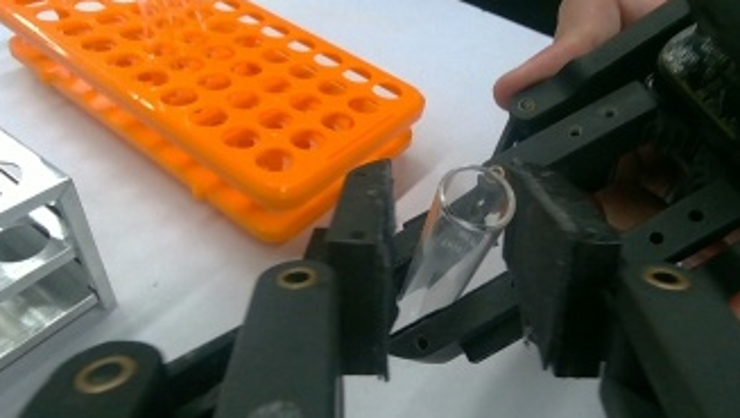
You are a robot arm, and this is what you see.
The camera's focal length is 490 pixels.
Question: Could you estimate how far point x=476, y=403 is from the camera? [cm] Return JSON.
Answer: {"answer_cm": 20.9}

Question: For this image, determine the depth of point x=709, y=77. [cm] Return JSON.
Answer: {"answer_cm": 11.1}

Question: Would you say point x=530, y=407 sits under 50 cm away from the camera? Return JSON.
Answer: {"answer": true}

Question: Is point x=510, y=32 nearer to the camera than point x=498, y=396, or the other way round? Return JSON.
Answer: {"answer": "point x=498, y=396"}

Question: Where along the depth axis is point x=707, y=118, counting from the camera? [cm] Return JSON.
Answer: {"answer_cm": 11.0}

